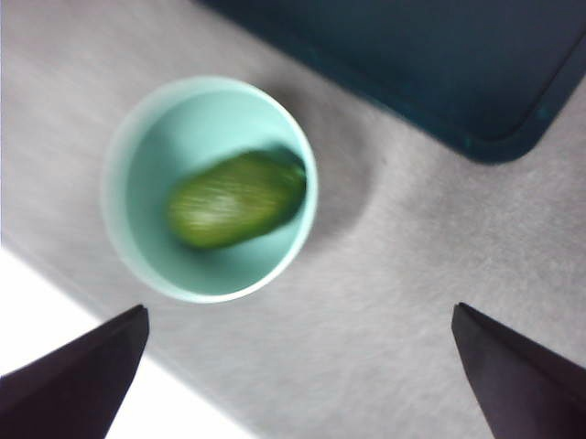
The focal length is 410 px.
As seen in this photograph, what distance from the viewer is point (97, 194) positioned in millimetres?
307

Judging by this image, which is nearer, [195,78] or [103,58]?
[195,78]

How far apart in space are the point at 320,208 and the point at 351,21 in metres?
0.12

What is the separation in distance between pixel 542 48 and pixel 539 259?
0.385ft

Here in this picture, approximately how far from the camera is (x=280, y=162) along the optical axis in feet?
0.77

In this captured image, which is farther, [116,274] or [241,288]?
[116,274]

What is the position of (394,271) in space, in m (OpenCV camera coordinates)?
(0.057, 0.032, 0.252)

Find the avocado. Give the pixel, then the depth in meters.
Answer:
(235, 198), 0.229 meters

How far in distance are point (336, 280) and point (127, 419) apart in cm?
18.4

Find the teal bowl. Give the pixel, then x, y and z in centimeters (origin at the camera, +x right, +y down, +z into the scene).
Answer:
(197, 133), at (-6.4, -5.3, 25.8)

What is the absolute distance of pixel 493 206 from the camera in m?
0.24

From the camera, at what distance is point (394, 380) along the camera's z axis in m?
0.25

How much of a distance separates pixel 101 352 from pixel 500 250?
0.699 feet

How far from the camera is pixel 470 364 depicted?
0.11 m

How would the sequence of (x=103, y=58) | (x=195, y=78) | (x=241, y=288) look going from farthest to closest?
1. (x=103, y=58)
2. (x=195, y=78)
3. (x=241, y=288)

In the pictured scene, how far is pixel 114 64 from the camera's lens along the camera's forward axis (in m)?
0.31

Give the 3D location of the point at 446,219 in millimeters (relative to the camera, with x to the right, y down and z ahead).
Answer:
(86, 0, 245)

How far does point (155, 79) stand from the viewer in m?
0.30

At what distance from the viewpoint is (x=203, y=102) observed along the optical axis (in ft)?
0.79
